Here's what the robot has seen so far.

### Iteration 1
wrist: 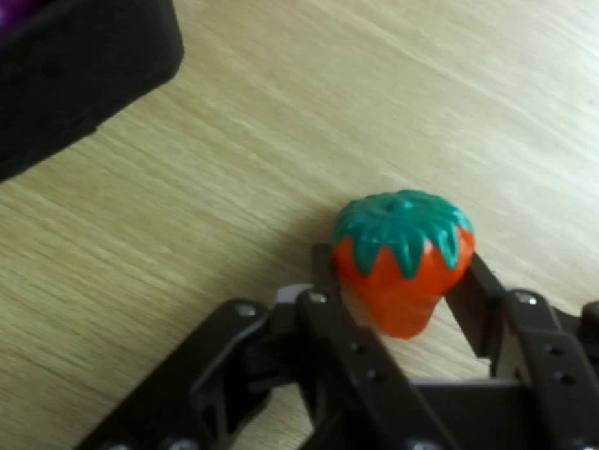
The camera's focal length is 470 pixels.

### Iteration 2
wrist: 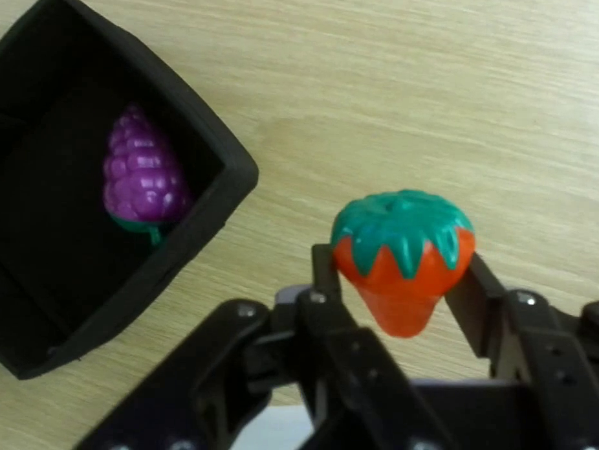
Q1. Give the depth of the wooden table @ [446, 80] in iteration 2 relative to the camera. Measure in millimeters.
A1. 279 mm

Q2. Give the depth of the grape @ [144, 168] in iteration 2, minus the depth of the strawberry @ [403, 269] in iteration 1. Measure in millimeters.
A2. 120 mm

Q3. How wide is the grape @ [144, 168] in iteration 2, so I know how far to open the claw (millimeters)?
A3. 43 mm

